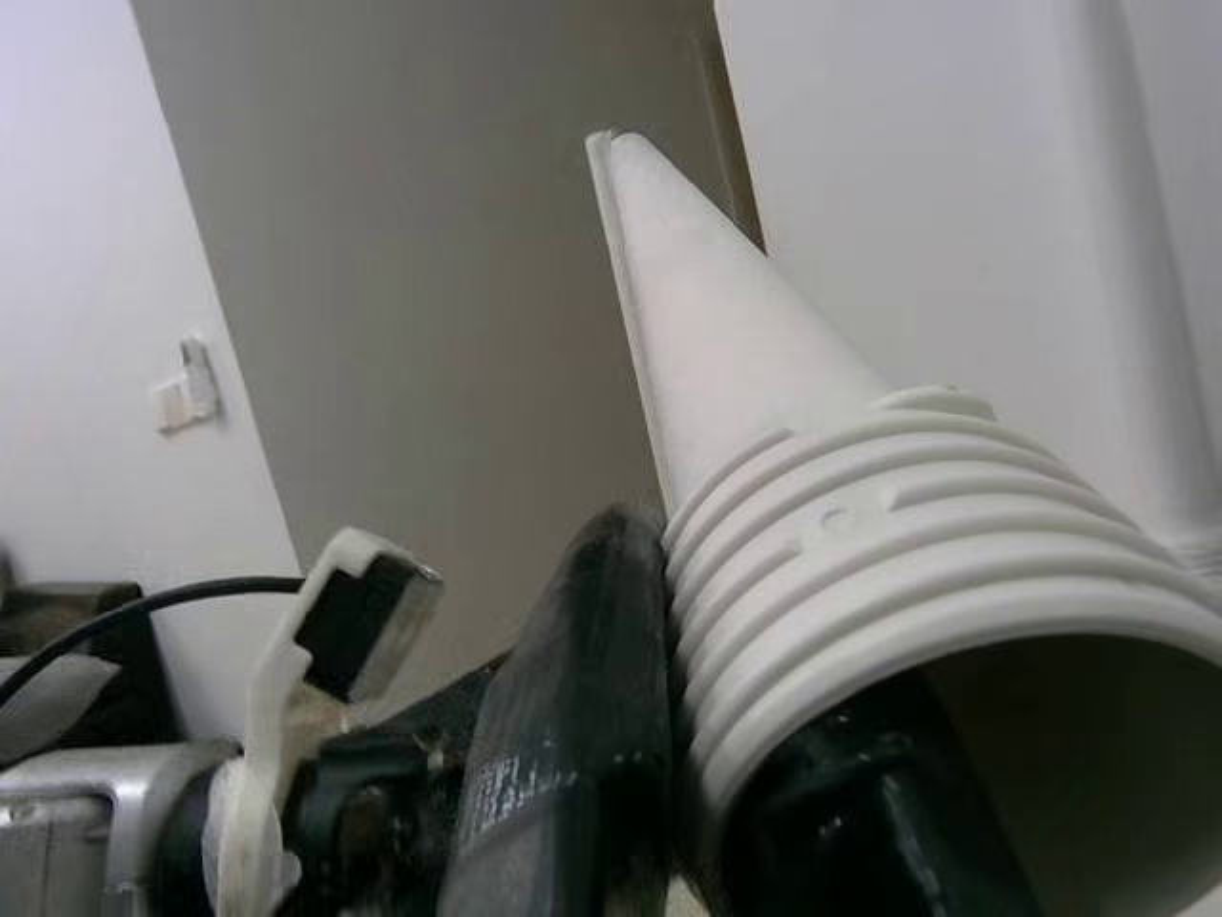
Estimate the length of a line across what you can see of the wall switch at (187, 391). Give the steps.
True size ≈ 11.1 cm
Opposite edges: (184, 341), (189, 425)
Apparent size = √((189 − 184)² + (425 − 341)²) = 84 px
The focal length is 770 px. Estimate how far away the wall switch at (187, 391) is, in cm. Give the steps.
Distance = focal length × true size ÷ apparent size = 770 × 11.1 ÷ 84 = 101.8 cm
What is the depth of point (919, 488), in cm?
6.2
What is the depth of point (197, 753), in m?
0.198
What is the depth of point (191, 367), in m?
0.993
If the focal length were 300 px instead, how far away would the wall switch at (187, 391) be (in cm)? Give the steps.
Distance = focal length × true size ÷ apparent size = 300 × 11.1 ÷ 84 = 39.6 cm
